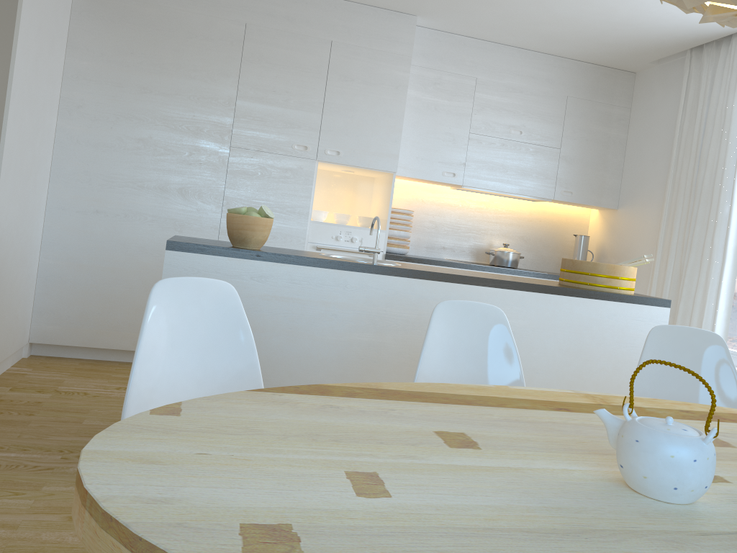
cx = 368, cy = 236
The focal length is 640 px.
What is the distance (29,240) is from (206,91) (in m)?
1.46

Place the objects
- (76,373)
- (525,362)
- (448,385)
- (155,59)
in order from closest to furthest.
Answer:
(448,385)
(525,362)
(76,373)
(155,59)

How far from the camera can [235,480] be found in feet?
2.84

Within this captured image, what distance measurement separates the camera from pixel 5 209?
331 cm

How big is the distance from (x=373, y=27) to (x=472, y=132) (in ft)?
3.67

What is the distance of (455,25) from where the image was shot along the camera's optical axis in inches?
187

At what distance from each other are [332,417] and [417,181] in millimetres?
4008

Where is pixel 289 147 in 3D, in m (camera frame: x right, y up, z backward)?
(-0.55, 0.62, -4.46)

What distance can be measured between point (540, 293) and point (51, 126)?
10.2 feet

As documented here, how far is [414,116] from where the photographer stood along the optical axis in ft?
16.0

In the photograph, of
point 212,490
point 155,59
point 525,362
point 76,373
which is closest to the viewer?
point 212,490

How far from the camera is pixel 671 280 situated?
450cm

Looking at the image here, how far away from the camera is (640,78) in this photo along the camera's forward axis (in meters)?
5.25

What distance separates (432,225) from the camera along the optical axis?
536cm

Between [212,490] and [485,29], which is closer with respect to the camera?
[212,490]

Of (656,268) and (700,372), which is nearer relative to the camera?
(700,372)

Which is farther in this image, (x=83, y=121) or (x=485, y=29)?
(x=485, y=29)

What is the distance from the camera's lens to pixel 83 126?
4142mm

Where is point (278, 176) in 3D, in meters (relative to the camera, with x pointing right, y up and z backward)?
(-0.63, 0.42, -4.45)

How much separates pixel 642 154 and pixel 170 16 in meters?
3.71

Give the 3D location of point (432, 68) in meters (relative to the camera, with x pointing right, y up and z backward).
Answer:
(0.49, 1.29, -4.90)

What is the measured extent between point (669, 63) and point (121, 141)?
13.4 ft

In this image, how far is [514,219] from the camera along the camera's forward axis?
18.2 feet
